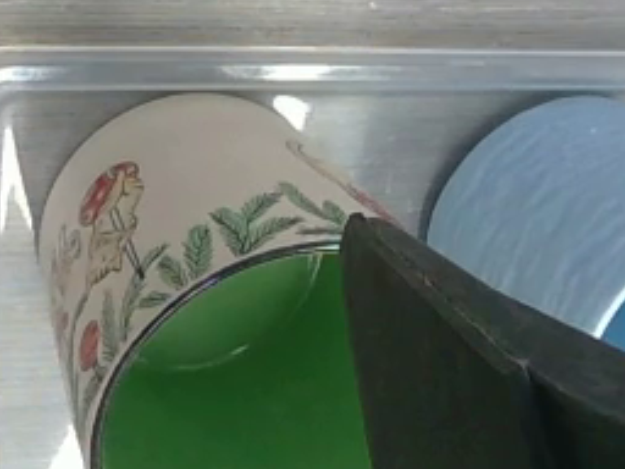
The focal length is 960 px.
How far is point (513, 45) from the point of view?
0.342 meters

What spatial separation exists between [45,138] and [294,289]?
3.88 inches

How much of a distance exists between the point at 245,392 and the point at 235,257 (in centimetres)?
11.6

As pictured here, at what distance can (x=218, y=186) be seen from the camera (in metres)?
0.240

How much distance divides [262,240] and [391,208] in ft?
0.476

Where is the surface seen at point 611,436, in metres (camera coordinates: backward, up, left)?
(-0.072, -0.014, -0.020)

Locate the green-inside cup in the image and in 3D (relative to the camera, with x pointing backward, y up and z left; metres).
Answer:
(225,406), at (-0.311, -0.054, 0.028)

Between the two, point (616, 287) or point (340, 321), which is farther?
point (340, 321)

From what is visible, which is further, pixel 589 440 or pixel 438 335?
pixel 438 335

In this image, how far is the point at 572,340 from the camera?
10.2 cm

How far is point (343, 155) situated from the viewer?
0.335 metres

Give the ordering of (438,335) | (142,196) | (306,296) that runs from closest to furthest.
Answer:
(438,335), (142,196), (306,296)

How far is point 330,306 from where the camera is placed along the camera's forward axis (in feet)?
1.064

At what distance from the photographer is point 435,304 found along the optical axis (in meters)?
0.109

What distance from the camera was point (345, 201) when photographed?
0.792ft

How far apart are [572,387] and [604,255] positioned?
0.216 m

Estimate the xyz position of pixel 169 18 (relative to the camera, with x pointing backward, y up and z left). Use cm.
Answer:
(-29.0, 6.7, 4.4)

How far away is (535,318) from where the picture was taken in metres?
0.108
